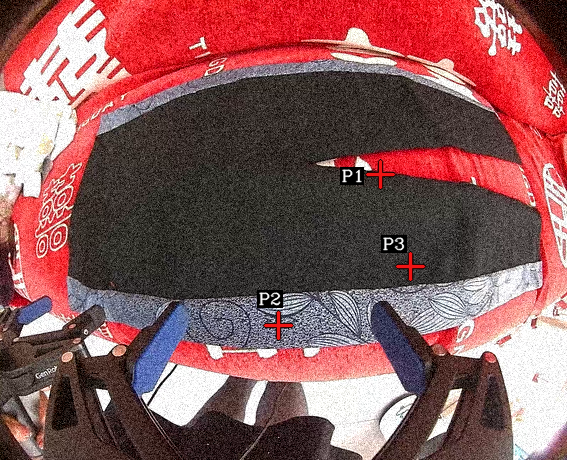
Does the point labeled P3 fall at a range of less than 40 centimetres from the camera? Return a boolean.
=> true
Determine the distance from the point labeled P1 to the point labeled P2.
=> 18.0 centimetres
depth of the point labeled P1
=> 19.8 centimetres
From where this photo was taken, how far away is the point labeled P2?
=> 19.3 centimetres
